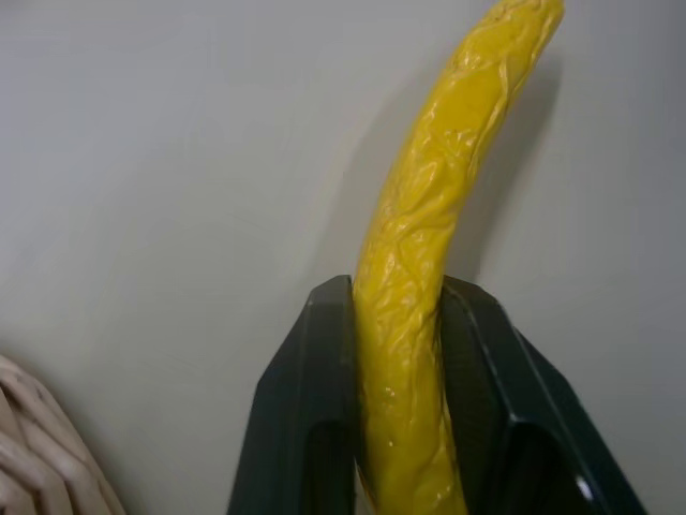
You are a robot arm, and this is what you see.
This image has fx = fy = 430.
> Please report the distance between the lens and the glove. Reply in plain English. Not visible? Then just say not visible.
not visible
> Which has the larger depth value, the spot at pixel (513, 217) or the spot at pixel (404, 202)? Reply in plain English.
The spot at pixel (513, 217), I'd say.
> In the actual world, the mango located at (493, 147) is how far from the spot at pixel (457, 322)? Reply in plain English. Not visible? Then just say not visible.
not visible
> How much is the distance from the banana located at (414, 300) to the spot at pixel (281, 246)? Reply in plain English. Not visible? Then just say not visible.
0.050 m
